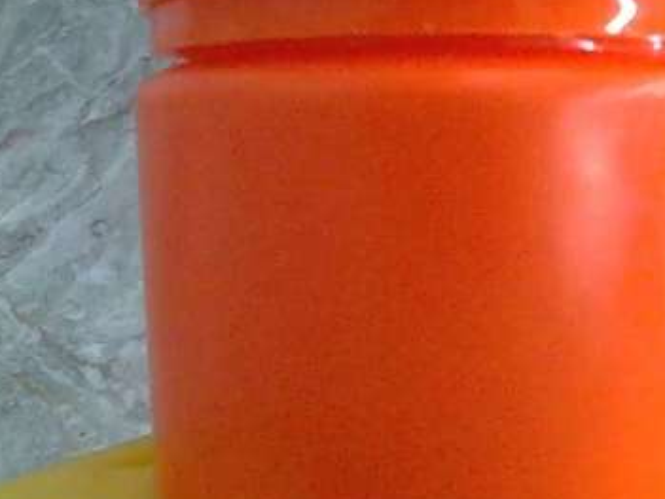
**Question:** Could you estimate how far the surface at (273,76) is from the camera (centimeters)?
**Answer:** 4.9 centimeters

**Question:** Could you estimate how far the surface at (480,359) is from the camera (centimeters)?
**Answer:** 4.9 centimeters

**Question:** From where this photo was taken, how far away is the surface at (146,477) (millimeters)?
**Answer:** 75 millimeters

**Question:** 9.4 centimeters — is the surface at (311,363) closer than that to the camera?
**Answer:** Yes

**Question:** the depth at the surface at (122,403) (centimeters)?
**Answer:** 43.4 centimeters

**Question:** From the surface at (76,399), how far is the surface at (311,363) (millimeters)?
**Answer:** 408 millimeters

